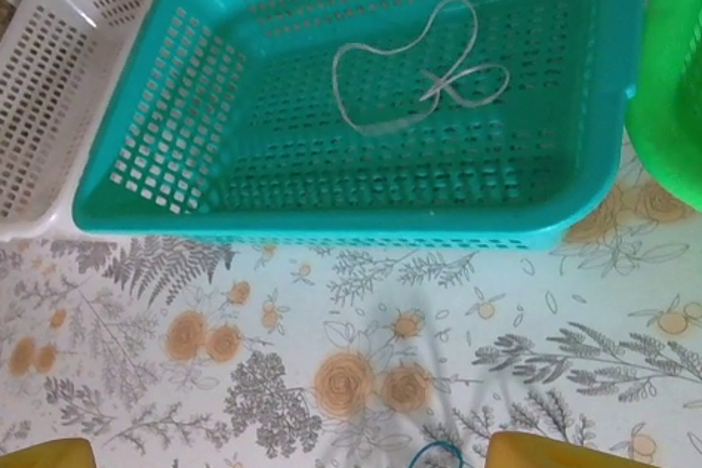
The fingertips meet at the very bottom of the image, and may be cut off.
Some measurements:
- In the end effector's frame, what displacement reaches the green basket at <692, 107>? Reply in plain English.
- It's 176 millimetres right, 21 millimetres up and 177 millimetres forward.
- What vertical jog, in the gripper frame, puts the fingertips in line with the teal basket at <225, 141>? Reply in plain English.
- The up/down move of the end effector in its own frame that lines it up with the teal basket at <225, 141> is 61 millimetres down.
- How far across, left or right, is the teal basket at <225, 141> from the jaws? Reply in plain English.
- 49 millimetres left, roughly.
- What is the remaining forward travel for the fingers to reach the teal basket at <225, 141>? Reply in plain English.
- Roughly 426 millimetres.
